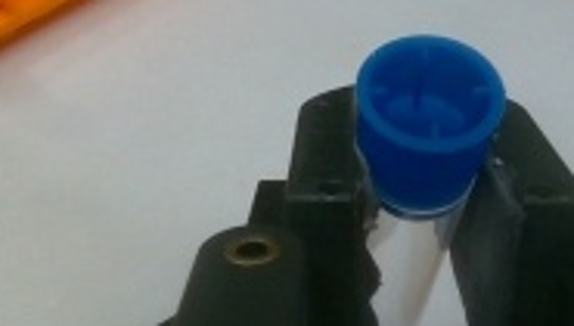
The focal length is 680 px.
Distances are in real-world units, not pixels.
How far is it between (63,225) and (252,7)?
0.167m

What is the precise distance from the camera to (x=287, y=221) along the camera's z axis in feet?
0.256

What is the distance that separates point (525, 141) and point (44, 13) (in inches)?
12.64

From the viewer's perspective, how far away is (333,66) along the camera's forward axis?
351 mm

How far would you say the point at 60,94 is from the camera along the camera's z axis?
0.334m

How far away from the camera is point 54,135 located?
0.317m

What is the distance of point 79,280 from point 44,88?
0.377 feet

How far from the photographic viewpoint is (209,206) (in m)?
0.290

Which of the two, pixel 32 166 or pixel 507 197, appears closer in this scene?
pixel 507 197

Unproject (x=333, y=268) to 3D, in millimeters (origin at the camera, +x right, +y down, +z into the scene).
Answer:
(6, 12, 79)

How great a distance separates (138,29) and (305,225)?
314mm

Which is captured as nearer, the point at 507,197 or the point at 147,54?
the point at 507,197

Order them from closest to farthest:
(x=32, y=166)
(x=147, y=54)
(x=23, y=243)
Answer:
(x=23, y=243), (x=32, y=166), (x=147, y=54)

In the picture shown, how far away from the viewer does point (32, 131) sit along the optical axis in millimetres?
319

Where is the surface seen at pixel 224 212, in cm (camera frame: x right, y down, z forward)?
(-2.5, 2.0, 28.8)

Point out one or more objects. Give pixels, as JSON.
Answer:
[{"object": "clear blue-capped test tube", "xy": [426, 147]}]

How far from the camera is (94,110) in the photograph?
328 millimetres

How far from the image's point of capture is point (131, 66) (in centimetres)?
34.9
